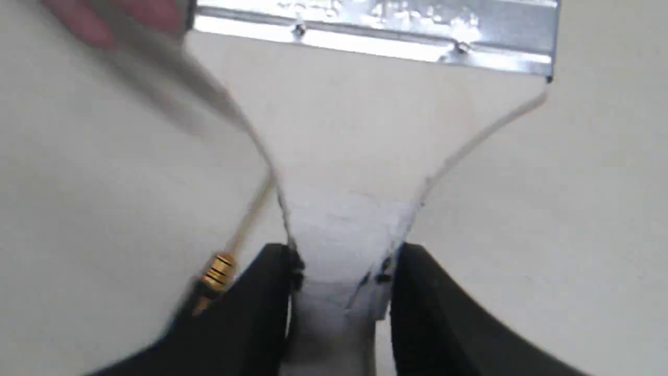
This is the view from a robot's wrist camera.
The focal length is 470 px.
i need the depth for the point at (155, 35) Answer: 28.5 centimeters.
how far is the silver ferrule at (377, 25) from the paintbrush at (365, 136) in real life Answer: 2.2 centimeters.
Estimate the distance from the camera to the silver ferrule at (377, 25). Answer: 9.4 centimeters.
I need the actual distance from the point at (519, 93) to the point at (522, 356), not the on-screen one. Answer: 5.1 centimeters.
Would you say the paintbrush at (365, 136) lies more than 20 centimeters from where the camera is? (Y/N) Answer: N.
i need the depth for the point at (640, 336) Answer: 26.8 centimeters.
Can you tell how far the point at (522, 356) is from the camera? Answer: 6.9 centimeters.
